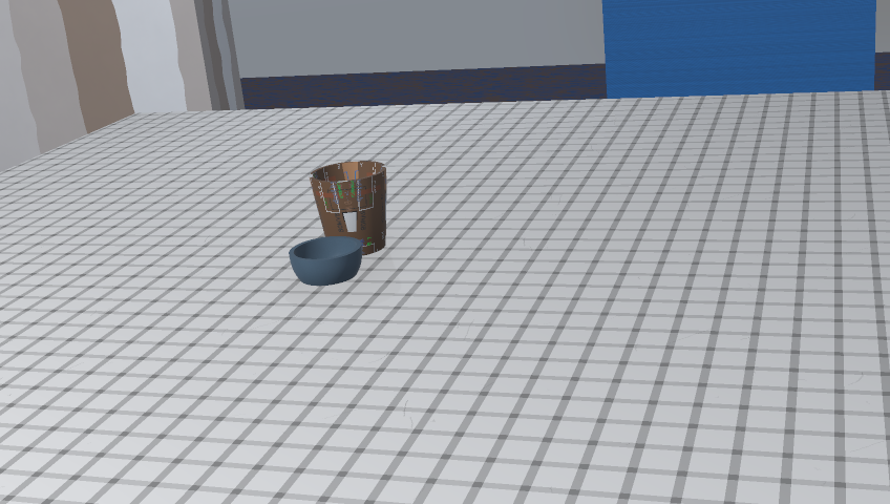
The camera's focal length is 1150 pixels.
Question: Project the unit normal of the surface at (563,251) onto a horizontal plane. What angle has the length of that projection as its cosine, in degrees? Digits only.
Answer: 90

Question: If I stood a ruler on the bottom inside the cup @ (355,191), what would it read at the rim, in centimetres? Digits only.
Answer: 5.7

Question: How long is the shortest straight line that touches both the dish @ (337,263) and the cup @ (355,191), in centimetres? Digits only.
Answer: 0.9

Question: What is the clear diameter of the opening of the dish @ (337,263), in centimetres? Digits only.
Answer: 4.5

